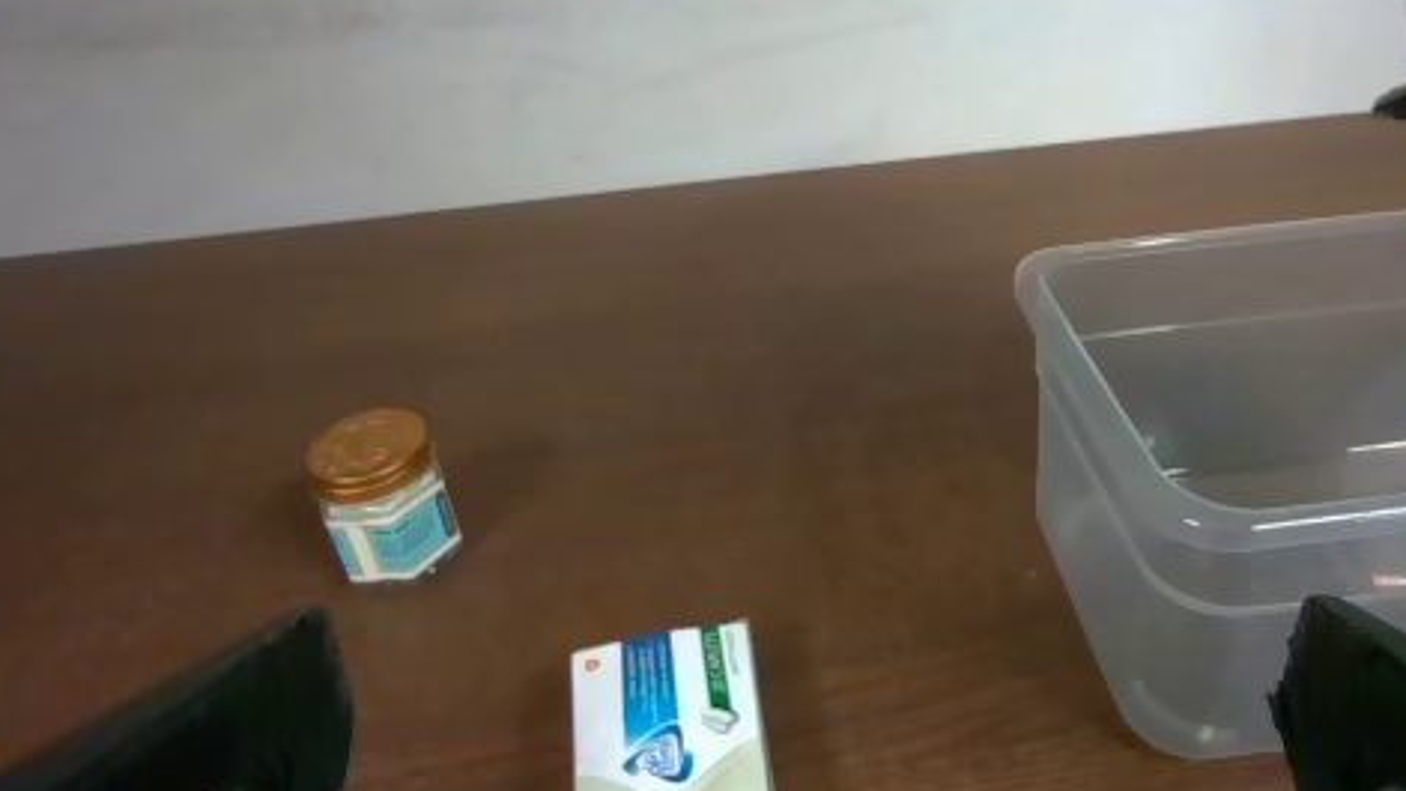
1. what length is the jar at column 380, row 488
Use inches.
2.3 inches.
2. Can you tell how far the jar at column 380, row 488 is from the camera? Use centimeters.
31.7 centimeters.
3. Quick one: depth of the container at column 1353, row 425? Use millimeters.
346 millimeters.
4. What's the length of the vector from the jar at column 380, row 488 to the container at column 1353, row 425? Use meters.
0.338 meters.
